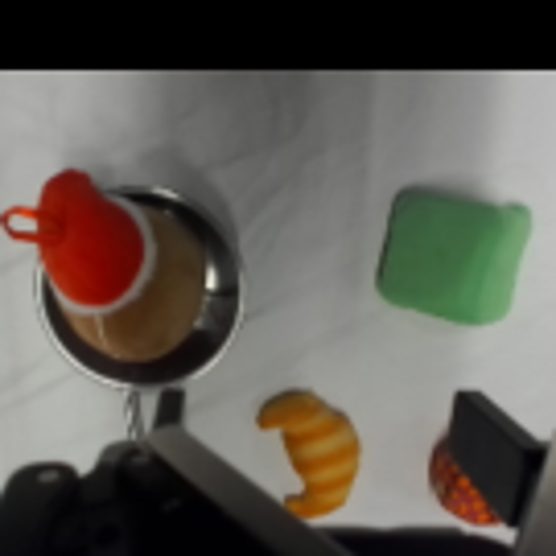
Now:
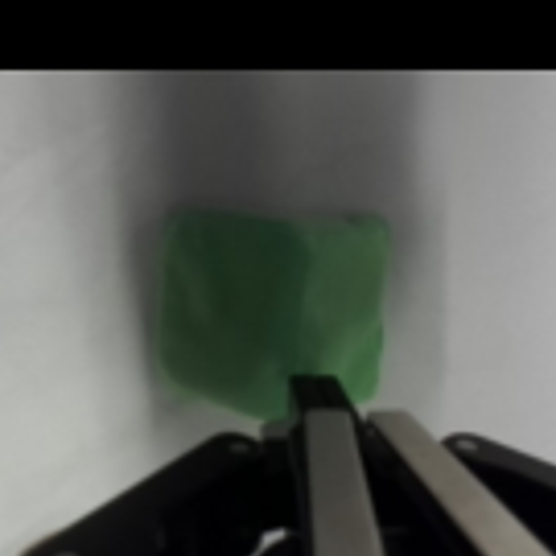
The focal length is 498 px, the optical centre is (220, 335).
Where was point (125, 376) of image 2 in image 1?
[352, 293]
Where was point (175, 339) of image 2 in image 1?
[399, 271]
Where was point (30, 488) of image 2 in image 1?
[282, 358]
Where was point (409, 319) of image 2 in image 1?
[528, 271]
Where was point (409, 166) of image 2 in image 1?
[544, 177]
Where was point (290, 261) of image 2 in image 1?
[489, 230]
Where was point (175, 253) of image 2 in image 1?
[409, 220]
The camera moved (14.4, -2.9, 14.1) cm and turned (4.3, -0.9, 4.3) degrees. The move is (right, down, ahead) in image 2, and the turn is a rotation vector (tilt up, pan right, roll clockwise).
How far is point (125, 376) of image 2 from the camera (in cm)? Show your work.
Match in image 1: (352, 293)
Lens distortion: small
Without the rotation = (352, 293) rotated by (-4.3, 0.9, -4.3) degrees = (358, 320)
Shift in x = 358 - 125 = 233 px
Pixels from centre = 358 - 220 = 138 px
Depth = (focal length × move right - pixels from centre × move ahead) / shift = (498 × 14.4 - 138 × 14.1) / 233 = (7171.2 - 1945.8) / 233 = 5225.4 / 233 = 22.4 cm
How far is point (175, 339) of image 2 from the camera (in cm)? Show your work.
Match in image 1: (399, 271)
Lens distortion: small
Without the rotation = (399, 271) rotated by (-4.3, 0.9, -4.3) degrees = (403, 295)
Shift in x = 403 - 175 = 228 px
Pixels from centre = 403 - 220 = 183 px
Depth = (focal length × move right - pixels from centre × move ahead) / shift = (498 × 14.4 - 183 × 14.1) / 228 = (7171.2 - 2580.3) / 228 = 4590.9 / 228 = 20.1 cm
